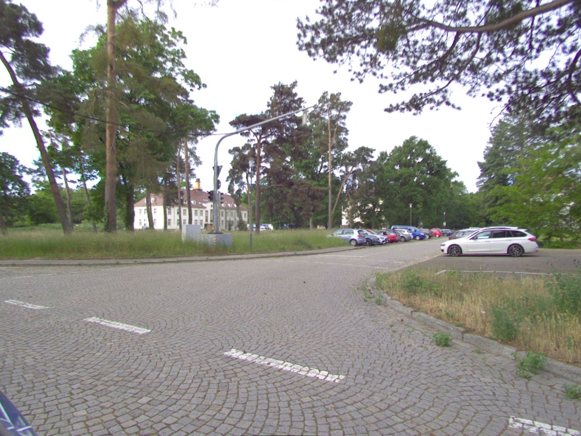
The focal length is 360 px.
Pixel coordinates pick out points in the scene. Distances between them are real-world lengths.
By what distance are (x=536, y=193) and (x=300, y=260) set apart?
63.6ft

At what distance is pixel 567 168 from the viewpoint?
2474 cm

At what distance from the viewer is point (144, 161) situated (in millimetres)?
19065

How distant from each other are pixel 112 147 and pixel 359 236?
1970 cm

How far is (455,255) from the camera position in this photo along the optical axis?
65.0 ft

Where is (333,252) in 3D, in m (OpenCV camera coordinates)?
(2.83, 2.21, 24.19)

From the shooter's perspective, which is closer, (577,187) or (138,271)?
(138,271)

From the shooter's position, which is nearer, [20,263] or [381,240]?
[20,263]

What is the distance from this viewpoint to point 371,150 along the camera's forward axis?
79.2 meters

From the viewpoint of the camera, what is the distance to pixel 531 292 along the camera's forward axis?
709 cm

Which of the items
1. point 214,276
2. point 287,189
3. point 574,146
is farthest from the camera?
point 287,189

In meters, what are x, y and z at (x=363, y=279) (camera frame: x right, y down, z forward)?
(2.25, 1.85, 11.26)

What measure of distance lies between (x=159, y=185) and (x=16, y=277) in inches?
465

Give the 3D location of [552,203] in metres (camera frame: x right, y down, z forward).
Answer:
(16.57, -0.89, 23.40)

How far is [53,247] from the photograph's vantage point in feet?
55.7

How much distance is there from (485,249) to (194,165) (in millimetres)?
48537

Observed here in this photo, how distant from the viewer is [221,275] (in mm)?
11903

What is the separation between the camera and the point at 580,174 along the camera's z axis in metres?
26.8

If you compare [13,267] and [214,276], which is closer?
[214,276]

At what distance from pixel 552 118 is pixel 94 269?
1794cm

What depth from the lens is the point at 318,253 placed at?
73.9 ft

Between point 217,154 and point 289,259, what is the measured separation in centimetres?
717

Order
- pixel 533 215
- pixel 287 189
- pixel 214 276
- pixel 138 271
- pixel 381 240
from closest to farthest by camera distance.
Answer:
pixel 214 276
pixel 138 271
pixel 533 215
pixel 381 240
pixel 287 189
